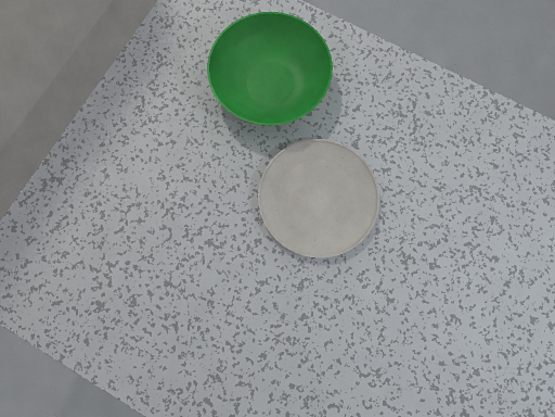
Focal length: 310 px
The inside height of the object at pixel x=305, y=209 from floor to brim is 0.4 inches.
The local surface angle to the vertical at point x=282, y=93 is 90°.
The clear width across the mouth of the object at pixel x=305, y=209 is 6.4 inches.
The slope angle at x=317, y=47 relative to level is 60°.
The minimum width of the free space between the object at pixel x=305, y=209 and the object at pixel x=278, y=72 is 1.2 inches.
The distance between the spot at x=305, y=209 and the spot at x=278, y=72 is 8.3 inches.
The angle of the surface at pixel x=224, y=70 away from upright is 45°.
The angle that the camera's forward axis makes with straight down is 10°.
